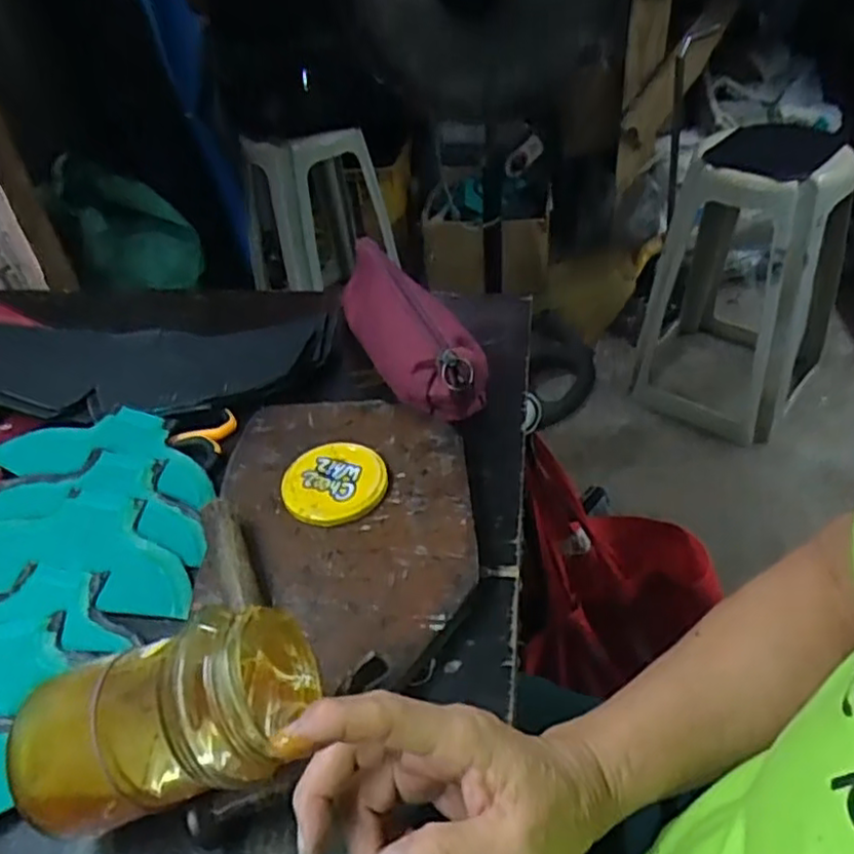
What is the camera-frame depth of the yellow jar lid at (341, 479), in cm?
48.3
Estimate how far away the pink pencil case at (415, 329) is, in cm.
58.7
